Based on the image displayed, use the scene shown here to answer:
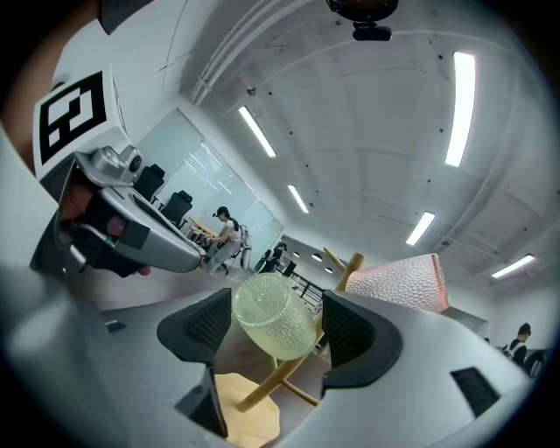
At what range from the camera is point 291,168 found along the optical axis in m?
3.963

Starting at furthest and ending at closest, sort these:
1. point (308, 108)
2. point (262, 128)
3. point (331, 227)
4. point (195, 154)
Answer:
1. point (331, 227)
2. point (262, 128)
3. point (195, 154)
4. point (308, 108)

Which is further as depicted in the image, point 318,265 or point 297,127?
point 318,265

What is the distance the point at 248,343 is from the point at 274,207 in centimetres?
459.7

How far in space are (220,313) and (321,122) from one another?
10.483ft

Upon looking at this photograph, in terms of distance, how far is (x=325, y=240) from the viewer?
459.9 cm

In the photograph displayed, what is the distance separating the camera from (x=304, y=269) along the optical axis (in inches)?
256.92

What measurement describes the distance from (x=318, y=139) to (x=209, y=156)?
8.616 ft

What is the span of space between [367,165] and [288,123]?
206.2cm

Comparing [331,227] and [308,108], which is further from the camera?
[331,227]

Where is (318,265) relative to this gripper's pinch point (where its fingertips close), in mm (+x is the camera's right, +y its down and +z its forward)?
(2053, 1969, 6179)

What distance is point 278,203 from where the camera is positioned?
491.9 centimetres

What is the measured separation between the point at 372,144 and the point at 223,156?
341.5 cm

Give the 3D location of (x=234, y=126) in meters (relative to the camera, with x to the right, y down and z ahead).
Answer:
(-1.164, -2.626, 2.947)

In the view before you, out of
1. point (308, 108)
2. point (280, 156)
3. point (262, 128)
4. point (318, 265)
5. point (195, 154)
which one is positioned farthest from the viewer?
point (318, 265)

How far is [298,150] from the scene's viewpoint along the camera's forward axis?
328.9 centimetres

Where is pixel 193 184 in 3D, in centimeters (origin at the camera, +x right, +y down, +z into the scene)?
(-200.9, -97.9, 278.4)

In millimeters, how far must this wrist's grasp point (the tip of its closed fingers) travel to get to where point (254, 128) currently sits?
2886

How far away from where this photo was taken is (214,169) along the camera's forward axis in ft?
9.971

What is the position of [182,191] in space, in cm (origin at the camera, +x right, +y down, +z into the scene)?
(-212.9, -75.8, 253.6)

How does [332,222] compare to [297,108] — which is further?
[332,222]

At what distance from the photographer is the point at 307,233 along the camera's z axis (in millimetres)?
5089

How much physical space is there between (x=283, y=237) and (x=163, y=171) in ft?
15.443

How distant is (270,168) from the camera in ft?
13.783

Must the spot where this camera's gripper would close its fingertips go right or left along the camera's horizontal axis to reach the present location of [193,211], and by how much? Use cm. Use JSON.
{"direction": "left", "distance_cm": 207.2}

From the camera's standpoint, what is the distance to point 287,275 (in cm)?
364.9

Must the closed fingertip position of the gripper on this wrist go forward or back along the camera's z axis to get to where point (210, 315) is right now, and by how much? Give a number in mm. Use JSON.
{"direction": "back", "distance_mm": 40}
